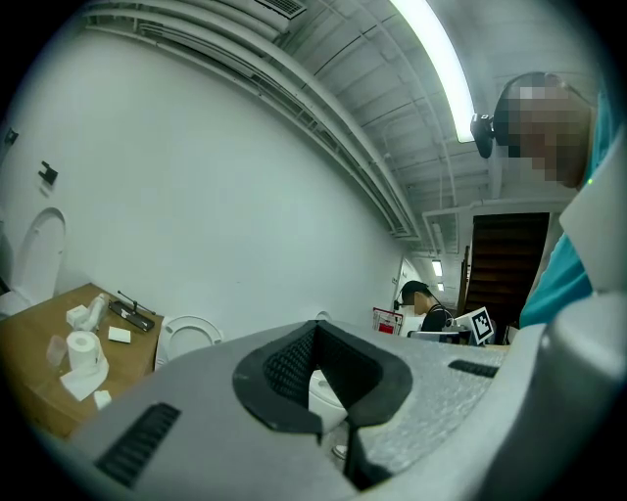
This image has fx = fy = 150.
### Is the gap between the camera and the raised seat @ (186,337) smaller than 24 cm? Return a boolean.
false

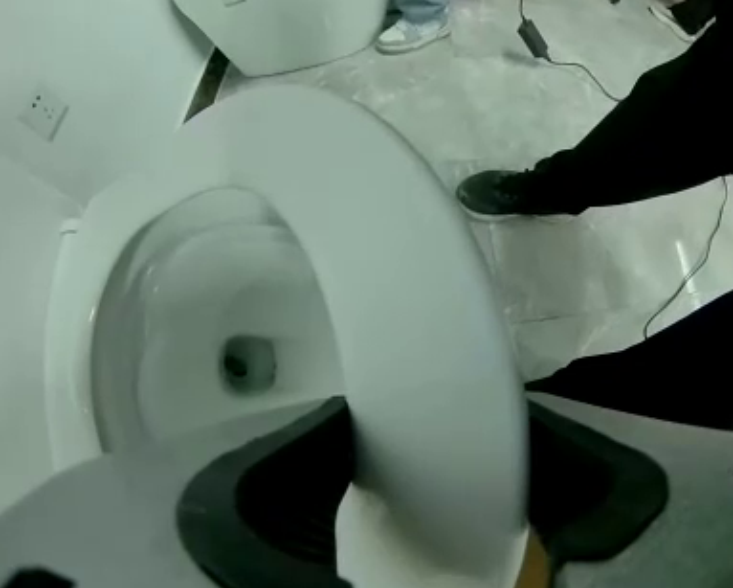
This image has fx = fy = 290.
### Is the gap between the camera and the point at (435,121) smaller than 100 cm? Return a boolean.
true

